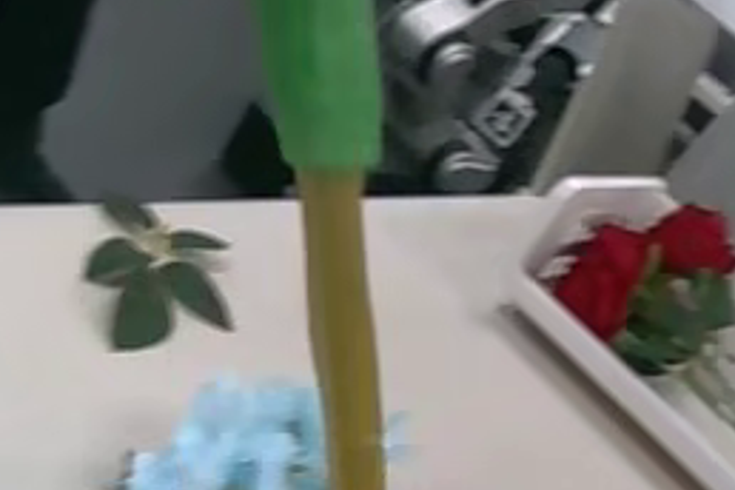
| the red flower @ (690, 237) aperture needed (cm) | 6.5 |
